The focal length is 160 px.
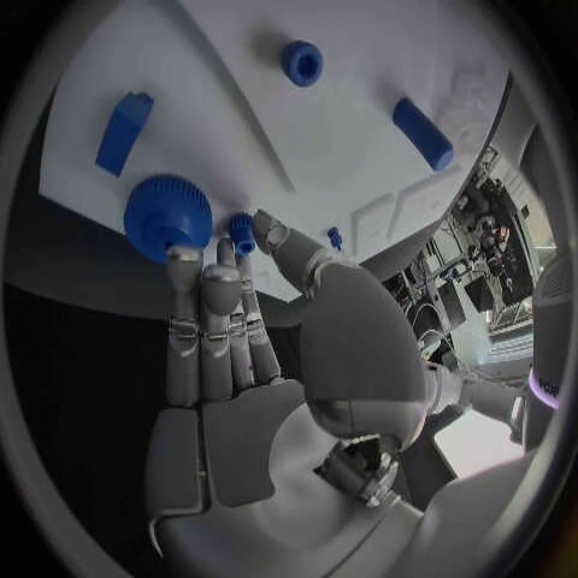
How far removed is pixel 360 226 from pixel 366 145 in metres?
0.092

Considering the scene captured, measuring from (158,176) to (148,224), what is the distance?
0.076 ft

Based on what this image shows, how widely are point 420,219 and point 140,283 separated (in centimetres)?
41.9

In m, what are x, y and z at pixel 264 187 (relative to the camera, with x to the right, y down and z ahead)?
(-0.014, -0.057, 0.106)

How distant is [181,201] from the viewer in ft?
0.249

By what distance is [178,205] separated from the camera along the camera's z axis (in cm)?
7.6

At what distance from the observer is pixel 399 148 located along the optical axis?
0.313 ft

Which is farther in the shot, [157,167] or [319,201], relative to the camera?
[319,201]

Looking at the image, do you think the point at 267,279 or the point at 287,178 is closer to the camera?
the point at 287,178

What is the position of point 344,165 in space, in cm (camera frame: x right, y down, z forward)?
(4.6, -7.5, 10.5)

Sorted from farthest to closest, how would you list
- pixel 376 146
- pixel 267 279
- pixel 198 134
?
1. pixel 267 279
2. pixel 376 146
3. pixel 198 134

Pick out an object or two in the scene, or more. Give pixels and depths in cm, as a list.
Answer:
- round blue toothed plastic gear (167, 217): 7.4 cm

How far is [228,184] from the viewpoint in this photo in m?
0.094

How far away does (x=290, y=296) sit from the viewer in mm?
344

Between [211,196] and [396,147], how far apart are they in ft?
0.485

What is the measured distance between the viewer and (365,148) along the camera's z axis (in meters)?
0.094

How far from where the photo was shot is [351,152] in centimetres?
9.5

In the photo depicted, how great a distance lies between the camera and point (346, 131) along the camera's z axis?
81 millimetres
